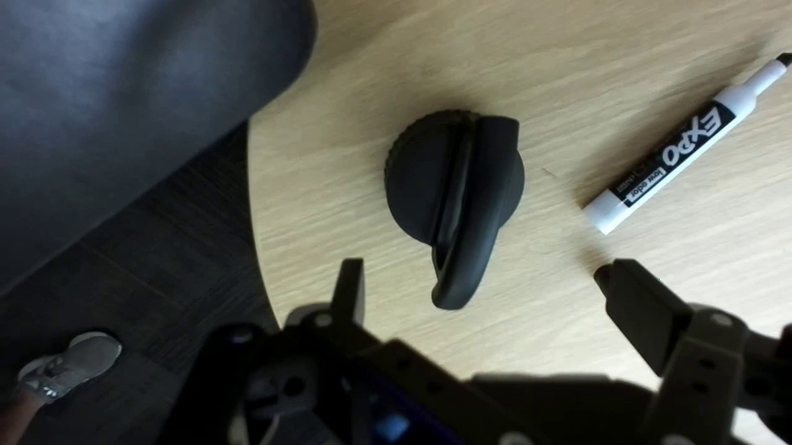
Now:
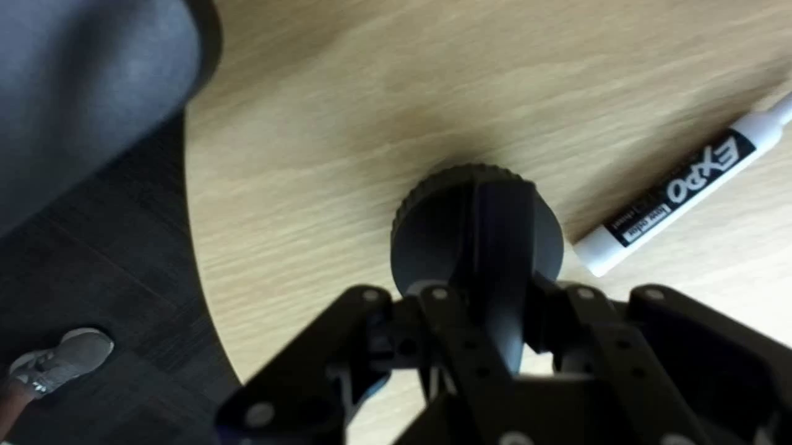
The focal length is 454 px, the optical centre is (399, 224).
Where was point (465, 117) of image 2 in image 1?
[489, 96]
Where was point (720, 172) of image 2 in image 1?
[706, 137]
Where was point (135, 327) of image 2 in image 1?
[142, 330]
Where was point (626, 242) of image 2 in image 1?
[629, 202]
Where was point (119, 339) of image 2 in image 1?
[127, 341]
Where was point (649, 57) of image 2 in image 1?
[644, 41]
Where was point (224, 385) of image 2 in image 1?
hidden
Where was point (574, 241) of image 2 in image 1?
[583, 205]
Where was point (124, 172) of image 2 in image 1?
hidden
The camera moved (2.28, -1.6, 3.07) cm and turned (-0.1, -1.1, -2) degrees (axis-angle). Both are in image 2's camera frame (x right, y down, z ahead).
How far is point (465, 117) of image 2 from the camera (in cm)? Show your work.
Same point in image 1: (489, 96)
Lens distortion: small
Without the rotation = (489, 96) rotated by (0.1, 1.1, 2) degrees = (503, 98)
Shift in x = 503 - 465 = 38 px
Pixels from centre = 503 - 399 = 104 px
Depth = (focal length * move right - pixels from centre * move ahead) / shift = (454 * 2.28 - 104 * 3.07) / 38 = (1035.12 - 319.28) / 38 = 715.84 / 38 = 18.8 cm
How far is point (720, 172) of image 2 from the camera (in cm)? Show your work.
Same point in image 1: (706, 137)
Lens distortion: small
Without the rotation = (706, 137) rotated by (0.1, 1.1, 2) degrees = (722, 146)
Shift in y = 146 - 172 = -26 px
Pixels from centre = 146 - 224 = -78 px
Depth = (focal length * move down - pixels from centre * move ahead) / shift = (454 * (-1.6) - (-78) * 3.07) / (-26) = (-726.4 - (-239.46)) / (-26) = -486.94 / (-26) = 18.7 cm
